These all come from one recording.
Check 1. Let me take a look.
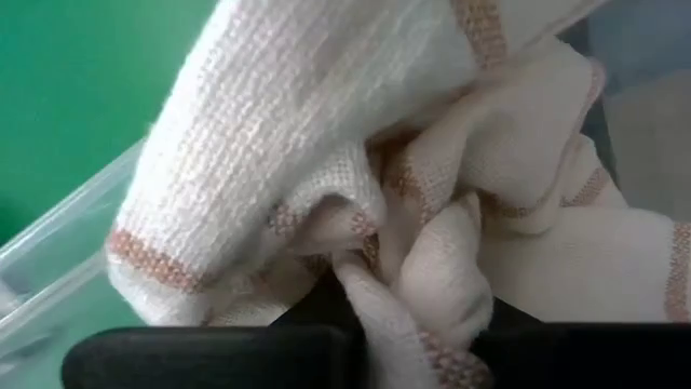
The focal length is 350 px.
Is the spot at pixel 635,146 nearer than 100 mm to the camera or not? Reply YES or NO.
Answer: NO
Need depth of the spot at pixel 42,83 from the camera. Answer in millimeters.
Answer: 248 mm
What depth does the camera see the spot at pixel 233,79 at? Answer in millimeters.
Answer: 64 mm
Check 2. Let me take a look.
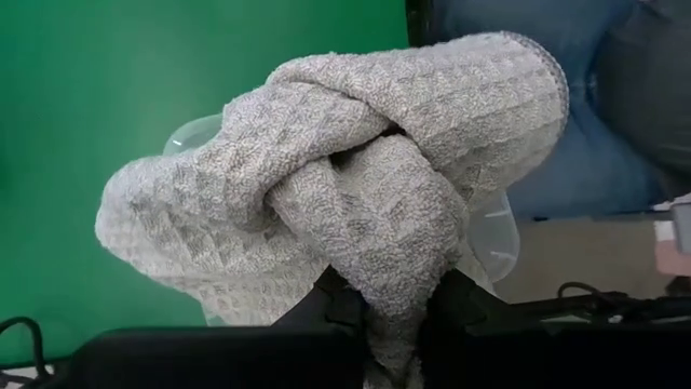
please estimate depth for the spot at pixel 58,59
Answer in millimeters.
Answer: 394 mm
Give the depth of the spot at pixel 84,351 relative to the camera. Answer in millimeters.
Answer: 36 mm
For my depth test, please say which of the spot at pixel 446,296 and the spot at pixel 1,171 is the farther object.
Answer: The spot at pixel 1,171
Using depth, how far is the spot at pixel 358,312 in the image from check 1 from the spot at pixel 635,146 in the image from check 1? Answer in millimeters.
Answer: 257 mm
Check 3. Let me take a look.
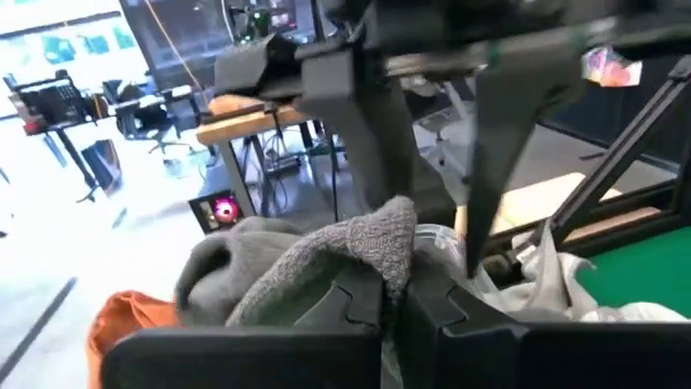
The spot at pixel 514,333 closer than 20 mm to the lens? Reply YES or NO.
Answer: NO
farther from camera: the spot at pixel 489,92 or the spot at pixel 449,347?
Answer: The spot at pixel 489,92
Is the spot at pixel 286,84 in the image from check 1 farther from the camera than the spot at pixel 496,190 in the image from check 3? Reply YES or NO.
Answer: NO
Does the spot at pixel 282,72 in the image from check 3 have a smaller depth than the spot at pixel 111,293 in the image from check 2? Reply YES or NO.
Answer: YES
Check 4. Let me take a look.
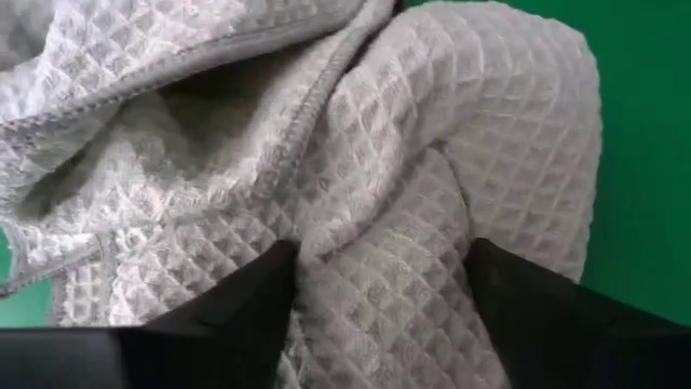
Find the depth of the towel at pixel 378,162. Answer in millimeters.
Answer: 96 mm
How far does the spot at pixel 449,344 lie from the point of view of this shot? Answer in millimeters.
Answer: 97 mm
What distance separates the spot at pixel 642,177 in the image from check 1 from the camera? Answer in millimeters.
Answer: 232 mm
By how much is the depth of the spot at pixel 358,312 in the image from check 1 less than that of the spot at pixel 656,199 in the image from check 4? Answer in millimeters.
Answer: 68 mm
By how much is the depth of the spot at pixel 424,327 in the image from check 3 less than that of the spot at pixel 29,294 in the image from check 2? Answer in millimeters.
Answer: 315 mm
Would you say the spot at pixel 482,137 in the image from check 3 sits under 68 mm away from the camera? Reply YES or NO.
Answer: NO
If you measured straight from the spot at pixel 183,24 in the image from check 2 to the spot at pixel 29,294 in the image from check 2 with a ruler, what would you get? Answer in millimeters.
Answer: 351 mm
